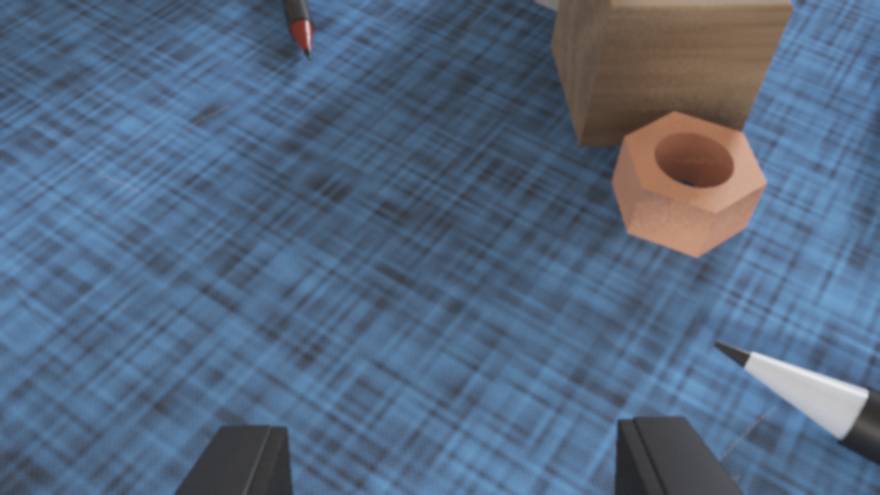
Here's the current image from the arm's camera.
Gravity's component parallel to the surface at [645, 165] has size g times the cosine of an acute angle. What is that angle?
Roughly 90°
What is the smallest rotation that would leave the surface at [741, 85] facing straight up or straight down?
Roughly 90°
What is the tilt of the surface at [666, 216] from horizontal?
Roughly 90°
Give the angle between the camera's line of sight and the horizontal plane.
Roughly 50°
